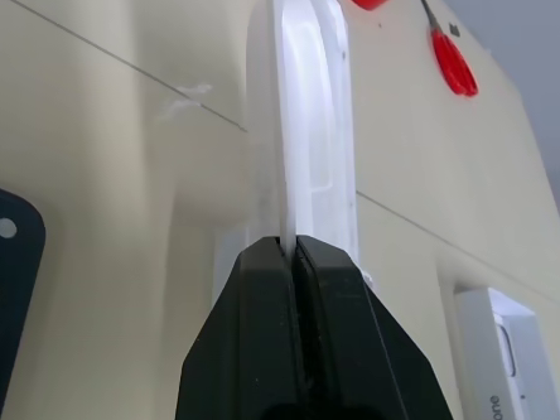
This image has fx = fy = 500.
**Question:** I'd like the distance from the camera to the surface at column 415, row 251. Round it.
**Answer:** 37 centimetres.

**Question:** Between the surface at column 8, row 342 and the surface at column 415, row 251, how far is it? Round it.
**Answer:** 29 centimetres.

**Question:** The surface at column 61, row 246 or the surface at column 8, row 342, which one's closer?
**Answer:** The surface at column 8, row 342.

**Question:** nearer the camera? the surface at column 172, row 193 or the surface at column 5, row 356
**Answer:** The surface at column 5, row 356.

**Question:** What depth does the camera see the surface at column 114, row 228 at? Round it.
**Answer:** 18 centimetres.

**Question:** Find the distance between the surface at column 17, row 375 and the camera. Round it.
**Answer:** 14 centimetres.

